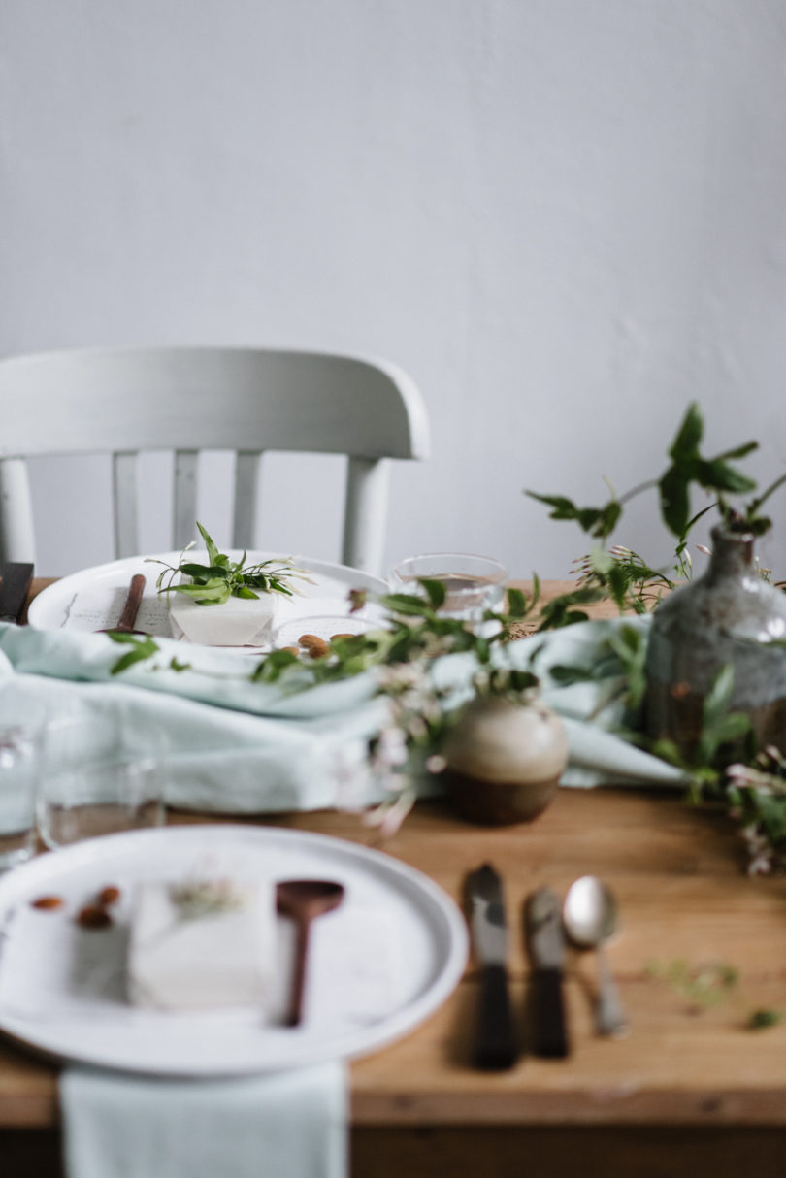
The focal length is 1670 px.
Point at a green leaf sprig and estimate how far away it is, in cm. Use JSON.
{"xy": [226, 576], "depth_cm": 139.2}
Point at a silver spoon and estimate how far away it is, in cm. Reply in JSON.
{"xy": [594, 934], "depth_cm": 98.6}
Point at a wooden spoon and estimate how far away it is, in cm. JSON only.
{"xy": [303, 915], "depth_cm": 97.3}
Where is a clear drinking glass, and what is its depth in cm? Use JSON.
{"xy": [99, 777], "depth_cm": 109.0}
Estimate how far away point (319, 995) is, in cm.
91.9
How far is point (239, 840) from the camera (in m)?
1.062
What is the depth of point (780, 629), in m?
1.123
